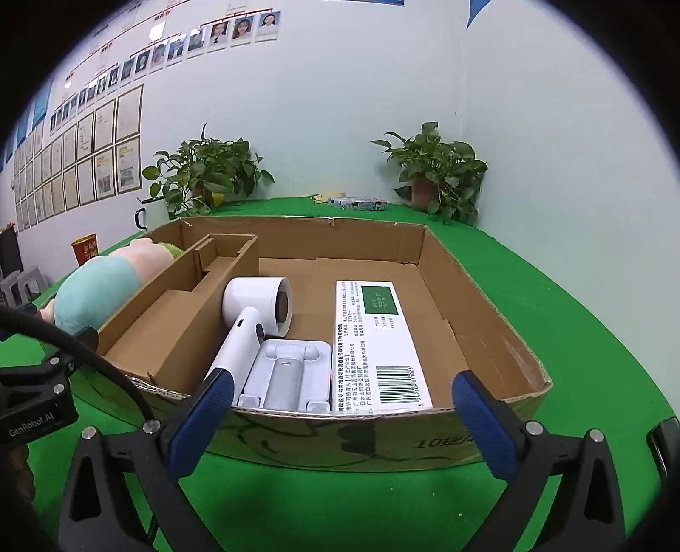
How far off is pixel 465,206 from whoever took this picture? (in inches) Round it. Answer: approximately 37 inches
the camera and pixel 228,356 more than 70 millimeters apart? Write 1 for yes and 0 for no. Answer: 1
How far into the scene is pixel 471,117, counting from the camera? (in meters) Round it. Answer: approximately 0.91 meters
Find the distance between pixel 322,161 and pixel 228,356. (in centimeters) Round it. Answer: approximately 120 centimeters
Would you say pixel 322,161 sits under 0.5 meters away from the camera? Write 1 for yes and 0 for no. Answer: 0
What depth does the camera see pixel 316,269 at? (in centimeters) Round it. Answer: approximately 43 centimeters
